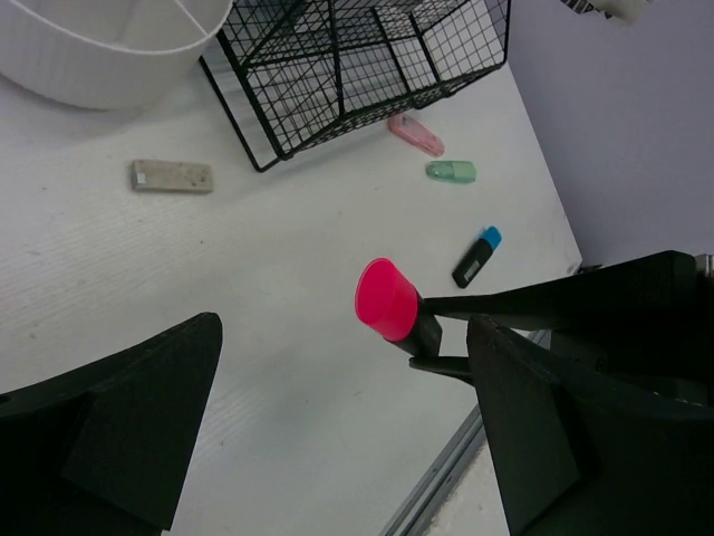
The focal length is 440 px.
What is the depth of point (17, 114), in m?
0.261
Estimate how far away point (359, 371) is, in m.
0.401
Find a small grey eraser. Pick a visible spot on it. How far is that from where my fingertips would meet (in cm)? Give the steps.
Where the fingertips would meet: at (342, 321), depth ≈ 14.9 cm
Small grey eraser: at (152, 175), depth ≈ 29.8 cm
Ahead = object depth - fingertip depth = 29.8 - 14.9 = 14.9 cm
Right of the fingertips ≈ -13.7 cm
Down from the fingertips ≈ -8.3 cm
Straight-line distance = √(ahead² + right² + down²) = √(14.9² + (-13.7)² + (-8.3)²) = 21.9 cm
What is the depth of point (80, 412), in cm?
7.5
